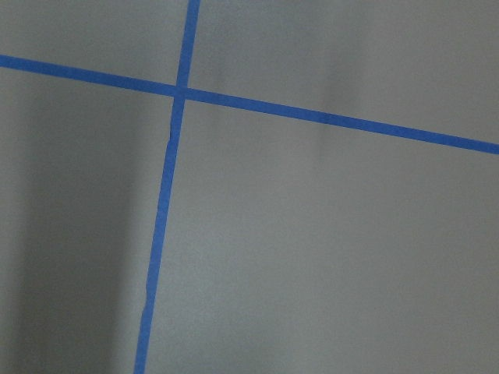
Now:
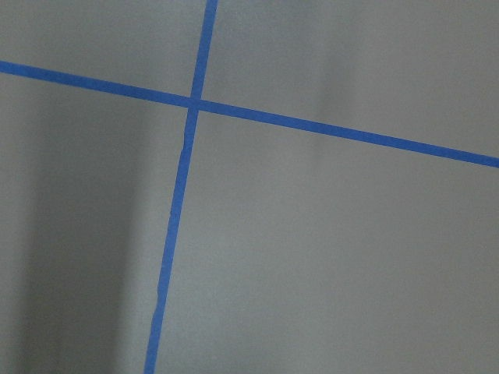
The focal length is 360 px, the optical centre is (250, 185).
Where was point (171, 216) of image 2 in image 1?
[158, 210]
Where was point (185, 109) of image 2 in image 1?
[171, 98]
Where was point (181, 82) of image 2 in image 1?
[165, 69]
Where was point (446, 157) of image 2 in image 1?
[448, 145]
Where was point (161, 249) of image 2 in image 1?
[148, 245]
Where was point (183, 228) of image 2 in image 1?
[171, 223]
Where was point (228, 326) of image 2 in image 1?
[220, 324]
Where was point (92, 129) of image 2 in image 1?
[74, 121]
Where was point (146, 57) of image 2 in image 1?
[128, 43]
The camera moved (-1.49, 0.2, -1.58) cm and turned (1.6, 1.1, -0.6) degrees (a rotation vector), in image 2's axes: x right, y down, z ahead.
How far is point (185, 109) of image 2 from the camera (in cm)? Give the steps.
Match in image 1: (171, 98)
Lens distortion: small
With the camera's turn undone = (171, 98) rotated by (-1.6, -1.1, 0.6) degrees = (165, 107)
Disparity in x = 165 − 185 = -20 px
Pixels from centre = 165 − 250 = -85 px
Depth = (focal length × move right − pixels from centre × move ahead) ÷ disparity = (360 × (-1.49) − (-85) × (-1.58)) ÷ (-20) = (-536.4 − 134.3) ÷ (-20) = -670.7 ÷ (-20) = 33.5 cm
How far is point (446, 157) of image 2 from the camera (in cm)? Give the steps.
Match in image 1: (448, 145)
Lens distortion: small
With the camera's turn undone = (448, 145) rotated by (-1.6, -1.1, 0.6) degrees = (439, 158)
Disparity in x = 439 − 446 = -7 px, too small to triangulate
Depth ≈ 37.2 cm
